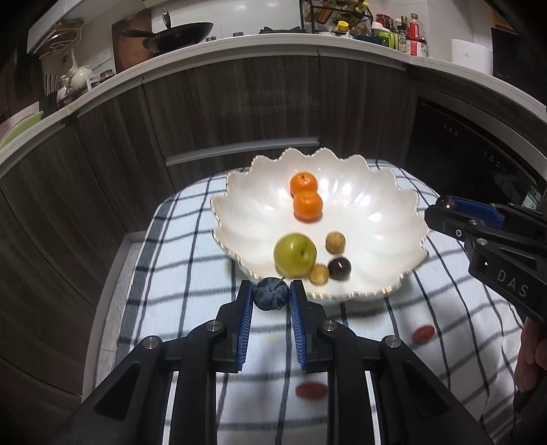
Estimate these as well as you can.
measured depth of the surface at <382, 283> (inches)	8
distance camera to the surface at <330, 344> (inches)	3
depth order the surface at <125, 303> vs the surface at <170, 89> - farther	surface at <170, 89>
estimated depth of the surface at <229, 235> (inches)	10
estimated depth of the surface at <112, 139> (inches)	23
